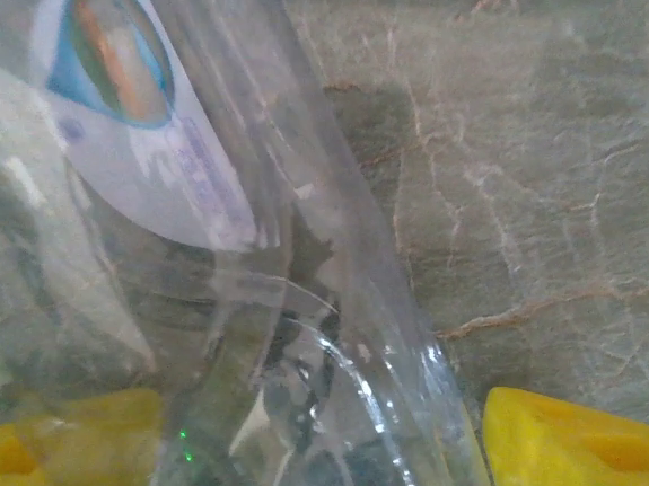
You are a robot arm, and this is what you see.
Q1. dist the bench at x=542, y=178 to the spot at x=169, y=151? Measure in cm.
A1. approximately 7.5 cm

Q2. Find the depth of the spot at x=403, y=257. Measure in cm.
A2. approximately 9.2 cm

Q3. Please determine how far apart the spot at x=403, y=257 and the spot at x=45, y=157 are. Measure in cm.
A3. approximately 7.6 cm

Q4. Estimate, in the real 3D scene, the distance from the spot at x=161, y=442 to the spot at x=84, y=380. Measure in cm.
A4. approximately 2.3 cm

